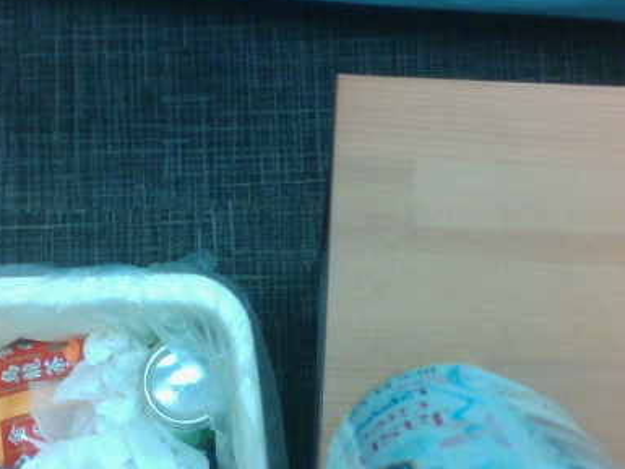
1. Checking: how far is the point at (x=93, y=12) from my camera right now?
about 0.930 meters
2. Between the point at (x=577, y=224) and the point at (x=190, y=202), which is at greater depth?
the point at (x=190, y=202)
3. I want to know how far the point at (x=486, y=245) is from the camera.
about 0.443 meters
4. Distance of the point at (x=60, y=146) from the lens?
about 0.903 meters
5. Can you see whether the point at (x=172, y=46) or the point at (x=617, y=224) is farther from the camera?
the point at (x=172, y=46)
